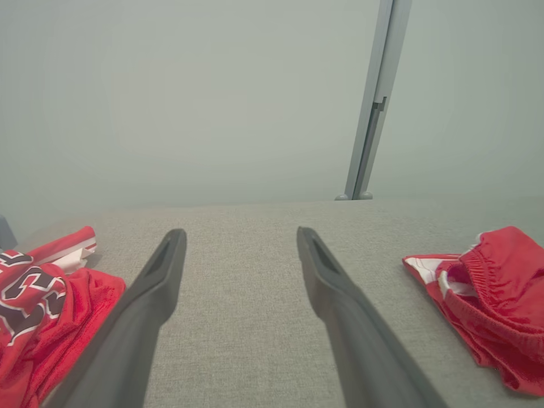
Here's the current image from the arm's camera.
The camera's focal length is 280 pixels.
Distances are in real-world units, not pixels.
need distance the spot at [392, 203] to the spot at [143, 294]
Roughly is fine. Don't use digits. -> fifty centimetres
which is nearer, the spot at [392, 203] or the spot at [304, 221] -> the spot at [304, 221]
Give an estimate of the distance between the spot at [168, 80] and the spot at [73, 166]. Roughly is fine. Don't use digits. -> thirty-two centimetres
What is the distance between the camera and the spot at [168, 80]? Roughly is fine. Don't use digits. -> sixty-one centimetres
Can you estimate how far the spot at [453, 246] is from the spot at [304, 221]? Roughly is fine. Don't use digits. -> twenty centimetres
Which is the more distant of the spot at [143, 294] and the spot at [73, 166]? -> the spot at [73, 166]
